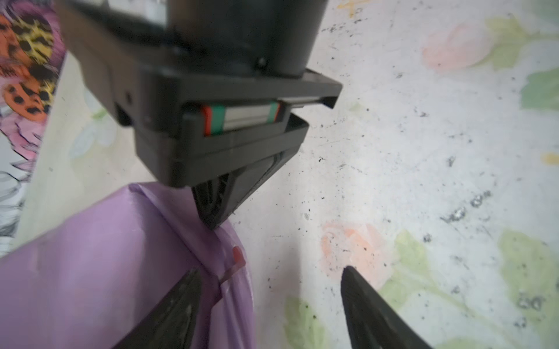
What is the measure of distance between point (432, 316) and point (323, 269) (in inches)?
2.63

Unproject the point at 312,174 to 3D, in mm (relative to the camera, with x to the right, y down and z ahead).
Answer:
(32, 4, 159)

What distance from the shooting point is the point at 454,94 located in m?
0.139

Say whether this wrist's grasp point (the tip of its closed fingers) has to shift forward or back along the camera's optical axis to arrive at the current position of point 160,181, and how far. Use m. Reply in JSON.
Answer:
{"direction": "back", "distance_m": 0.041}

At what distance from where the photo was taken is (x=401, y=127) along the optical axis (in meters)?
0.146

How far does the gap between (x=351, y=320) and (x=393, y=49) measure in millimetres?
180

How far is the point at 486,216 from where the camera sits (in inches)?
4.79

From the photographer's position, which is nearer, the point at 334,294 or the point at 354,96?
the point at 334,294

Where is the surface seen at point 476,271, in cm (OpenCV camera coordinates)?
(12.2, 5.8, 11.8)

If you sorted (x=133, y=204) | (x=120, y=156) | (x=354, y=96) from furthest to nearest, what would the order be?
(x=120, y=156) → (x=354, y=96) → (x=133, y=204)

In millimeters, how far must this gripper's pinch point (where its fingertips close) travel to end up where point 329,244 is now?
67

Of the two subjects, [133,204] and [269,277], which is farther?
[269,277]

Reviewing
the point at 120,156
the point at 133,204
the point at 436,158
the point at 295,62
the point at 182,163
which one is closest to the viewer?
the point at 182,163

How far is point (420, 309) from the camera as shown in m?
0.122

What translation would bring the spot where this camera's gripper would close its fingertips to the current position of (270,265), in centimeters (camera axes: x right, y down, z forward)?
(-0.1, 2.1, 6.1)

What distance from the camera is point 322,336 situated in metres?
0.135

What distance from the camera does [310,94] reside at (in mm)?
82

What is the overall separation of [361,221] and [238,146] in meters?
0.117

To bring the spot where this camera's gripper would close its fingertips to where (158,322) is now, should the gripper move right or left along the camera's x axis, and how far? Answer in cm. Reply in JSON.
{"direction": "left", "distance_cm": 3.6}

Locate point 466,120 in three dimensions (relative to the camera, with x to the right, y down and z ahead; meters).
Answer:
(0.133, -0.030, 0.134)

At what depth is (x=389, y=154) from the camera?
0.473 feet

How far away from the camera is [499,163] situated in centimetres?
12.4

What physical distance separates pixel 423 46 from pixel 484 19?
0.040 m

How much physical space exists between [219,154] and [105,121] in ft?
0.921

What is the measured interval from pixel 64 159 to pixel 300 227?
0.322m

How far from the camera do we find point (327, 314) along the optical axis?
0.450 ft

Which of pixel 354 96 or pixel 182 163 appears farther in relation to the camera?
pixel 354 96
